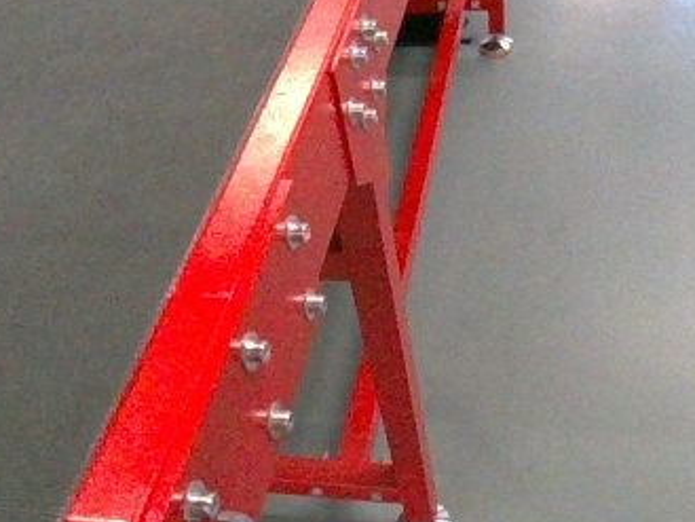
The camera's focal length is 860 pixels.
Prompt: The spot at x=144, y=347 is how far from the camera? Roughly is fine.
Response: 38 cm

Prompt: Where along the depth axis is the spot at x=353, y=110, counting from the camera? Roughly is fine.
Response: 61 cm

Prompt: What's the depth of the spot at x=60, y=187 in this frame? Roughly is fine.
Response: 49 cm

Prompt: What is the depth value of the spot at x=100, y=474? Roughly is fine.
Response: 33 cm

Prompt: Is the spot at x=284, y=269 more in the foreground than the spot at x=104, y=60?
Response: Yep

